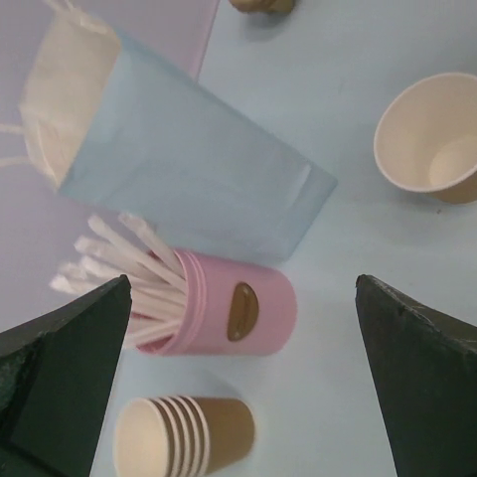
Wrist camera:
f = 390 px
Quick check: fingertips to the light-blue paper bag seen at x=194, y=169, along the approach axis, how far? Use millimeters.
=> 165 millimeters
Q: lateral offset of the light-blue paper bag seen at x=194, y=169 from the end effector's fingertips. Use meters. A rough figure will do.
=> left 0.04 meters
